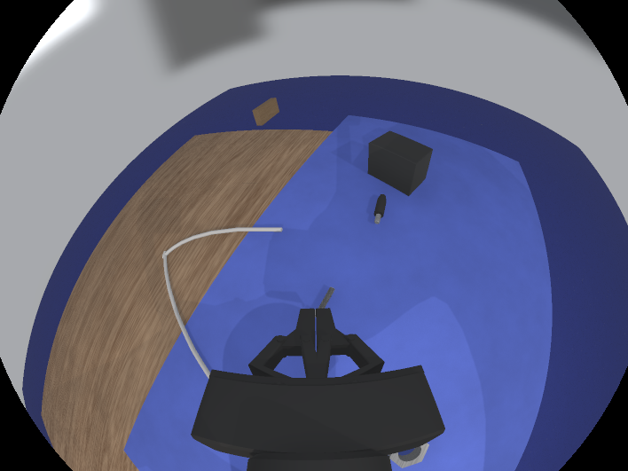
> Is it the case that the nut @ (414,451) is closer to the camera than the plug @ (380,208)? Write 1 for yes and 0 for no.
1
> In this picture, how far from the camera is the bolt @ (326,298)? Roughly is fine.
17 centimetres
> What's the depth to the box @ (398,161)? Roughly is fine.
21 centimetres
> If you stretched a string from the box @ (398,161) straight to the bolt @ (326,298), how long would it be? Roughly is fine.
16 centimetres
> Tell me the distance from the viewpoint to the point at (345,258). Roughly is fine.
19 centimetres
